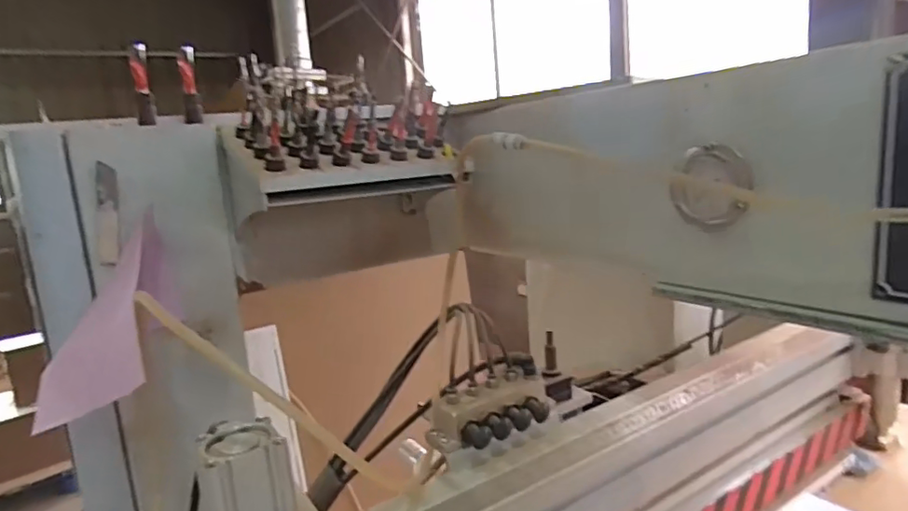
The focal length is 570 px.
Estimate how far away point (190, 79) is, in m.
0.665
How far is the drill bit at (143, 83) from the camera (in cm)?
64.0
